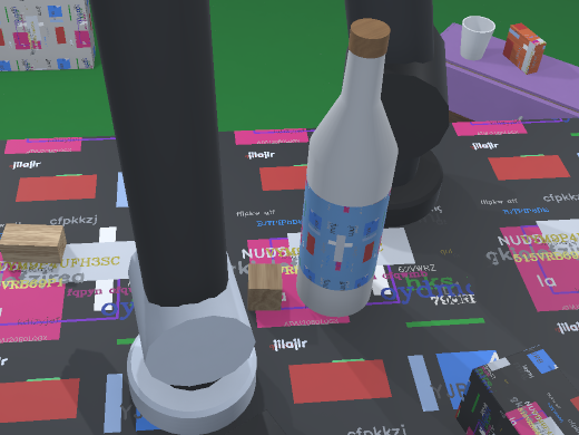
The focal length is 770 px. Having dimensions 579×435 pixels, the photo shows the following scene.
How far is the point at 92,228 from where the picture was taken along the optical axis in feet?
2.750

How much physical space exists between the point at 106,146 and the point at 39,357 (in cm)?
31.1

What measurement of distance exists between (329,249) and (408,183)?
0.197m

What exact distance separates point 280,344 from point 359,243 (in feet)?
0.421

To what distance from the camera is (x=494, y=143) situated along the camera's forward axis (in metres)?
0.982

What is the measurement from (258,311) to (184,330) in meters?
0.199

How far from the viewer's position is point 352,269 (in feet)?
2.373

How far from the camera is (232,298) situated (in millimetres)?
602

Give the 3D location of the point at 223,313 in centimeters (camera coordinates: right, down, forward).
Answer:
(-5.0, 7.2, 58.1)

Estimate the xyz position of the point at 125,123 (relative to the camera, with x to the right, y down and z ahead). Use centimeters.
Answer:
(-10.0, -5.7, 46.5)

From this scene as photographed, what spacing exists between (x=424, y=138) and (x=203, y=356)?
328 mm

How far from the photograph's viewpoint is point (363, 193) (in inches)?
25.84

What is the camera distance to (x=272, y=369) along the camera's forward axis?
72.2cm

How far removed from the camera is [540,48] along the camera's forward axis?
1.670m

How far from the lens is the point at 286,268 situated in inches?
32.01

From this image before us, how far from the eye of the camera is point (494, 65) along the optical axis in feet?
5.680

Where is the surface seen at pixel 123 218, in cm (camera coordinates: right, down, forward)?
(-18.5, 0.1, 85.2)
